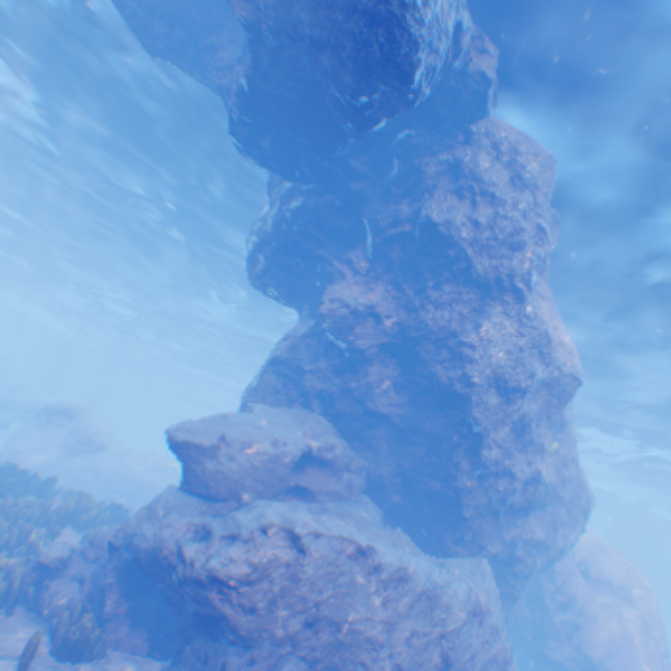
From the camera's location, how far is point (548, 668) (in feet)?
61.9

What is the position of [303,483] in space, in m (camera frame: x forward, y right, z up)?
(12.88, -0.56, -3.05)

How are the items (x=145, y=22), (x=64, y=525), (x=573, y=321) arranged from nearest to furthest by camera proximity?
1. (x=145, y=22)
2. (x=64, y=525)
3. (x=573, y=321)

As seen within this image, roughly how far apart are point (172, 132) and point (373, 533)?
558 inches

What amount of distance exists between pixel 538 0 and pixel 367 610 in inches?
432

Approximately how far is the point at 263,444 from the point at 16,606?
197 inches

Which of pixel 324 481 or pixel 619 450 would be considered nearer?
pixel 324 481

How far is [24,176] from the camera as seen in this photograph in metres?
28.4

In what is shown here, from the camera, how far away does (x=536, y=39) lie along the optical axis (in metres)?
11.3

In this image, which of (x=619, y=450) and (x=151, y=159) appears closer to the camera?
(x=151, y=159)

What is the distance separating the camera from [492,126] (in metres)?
12.7

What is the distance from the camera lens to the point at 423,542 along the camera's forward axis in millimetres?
14397

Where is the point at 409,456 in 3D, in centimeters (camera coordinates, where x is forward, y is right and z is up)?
(1373, 174, -273)

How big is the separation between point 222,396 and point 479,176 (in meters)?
54.7

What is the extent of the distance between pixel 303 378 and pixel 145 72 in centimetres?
964

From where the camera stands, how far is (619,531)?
45.3 meters

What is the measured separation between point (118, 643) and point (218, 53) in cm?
1161

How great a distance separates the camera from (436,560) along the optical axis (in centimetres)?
1223

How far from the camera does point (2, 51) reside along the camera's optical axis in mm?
19711

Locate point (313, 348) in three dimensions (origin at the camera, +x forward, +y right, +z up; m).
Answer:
(14.61, -0.41, -0.31)

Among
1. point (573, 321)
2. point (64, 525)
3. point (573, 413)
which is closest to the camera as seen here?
point (64, 525)

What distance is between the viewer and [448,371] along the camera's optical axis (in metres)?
12.6

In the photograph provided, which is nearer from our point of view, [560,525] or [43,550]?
[43,550]
